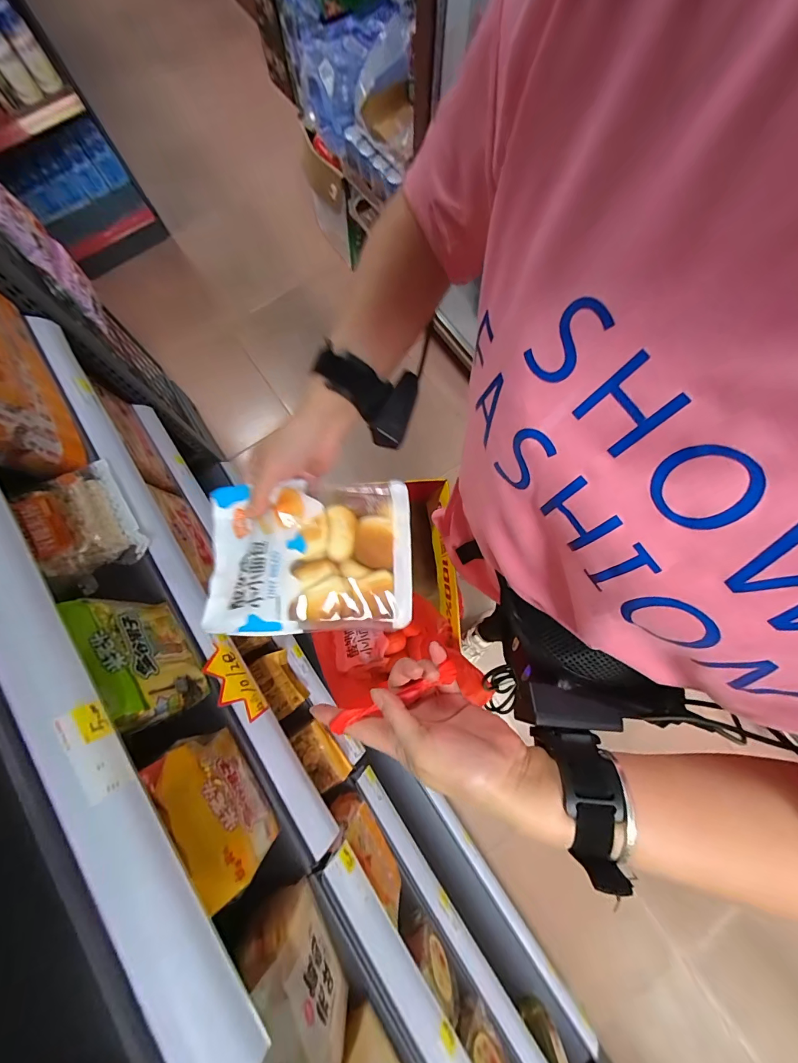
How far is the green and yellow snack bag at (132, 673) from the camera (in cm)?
42.1
